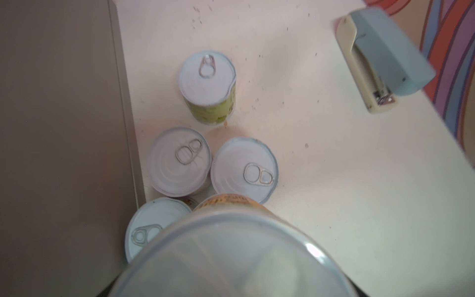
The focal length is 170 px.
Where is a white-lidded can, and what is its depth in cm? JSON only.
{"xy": [178, 158], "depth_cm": 18.8}
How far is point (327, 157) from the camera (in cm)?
24.5
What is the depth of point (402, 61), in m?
0.209
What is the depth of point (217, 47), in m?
0.297
